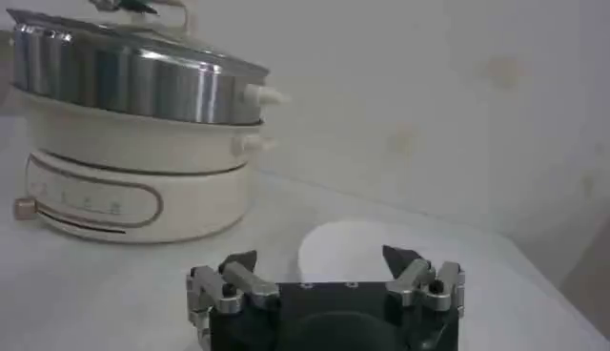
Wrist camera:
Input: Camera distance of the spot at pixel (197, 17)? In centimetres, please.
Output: 71.2 centimetres.
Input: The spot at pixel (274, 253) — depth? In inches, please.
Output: 16.0 inches.
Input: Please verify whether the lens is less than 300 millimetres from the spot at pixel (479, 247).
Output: No.
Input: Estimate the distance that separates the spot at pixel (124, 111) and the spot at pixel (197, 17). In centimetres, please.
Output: 51.1 centimetres.
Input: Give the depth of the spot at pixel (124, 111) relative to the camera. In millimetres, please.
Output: 309 millimetres.
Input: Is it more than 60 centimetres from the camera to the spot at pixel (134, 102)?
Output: No.
